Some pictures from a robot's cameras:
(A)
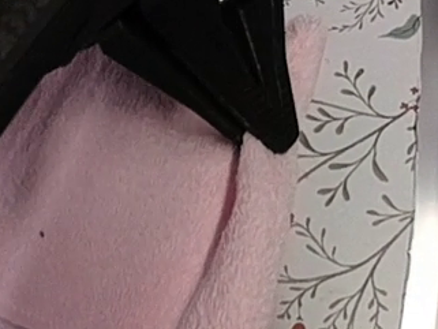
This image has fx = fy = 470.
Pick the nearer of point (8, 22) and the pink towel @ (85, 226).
Point (8, 22)
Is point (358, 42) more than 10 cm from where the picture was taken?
Yep
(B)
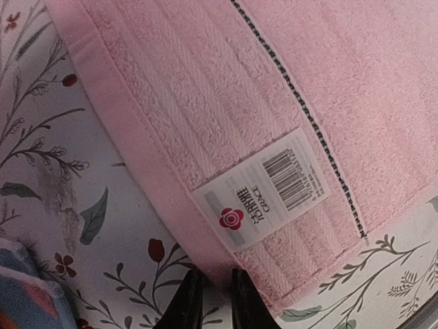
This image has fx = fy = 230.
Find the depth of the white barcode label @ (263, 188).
9.0 cm
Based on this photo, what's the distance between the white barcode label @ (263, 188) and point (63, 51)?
10.9 cm
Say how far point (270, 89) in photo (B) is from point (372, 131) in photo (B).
5.1 cm
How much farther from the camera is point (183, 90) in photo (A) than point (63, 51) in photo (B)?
8.3 cm
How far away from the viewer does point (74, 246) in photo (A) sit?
18.2 cm
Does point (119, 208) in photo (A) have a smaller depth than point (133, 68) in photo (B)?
Nope
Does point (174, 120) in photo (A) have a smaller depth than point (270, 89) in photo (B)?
Nope
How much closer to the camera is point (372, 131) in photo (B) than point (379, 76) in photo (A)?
11.8 cm
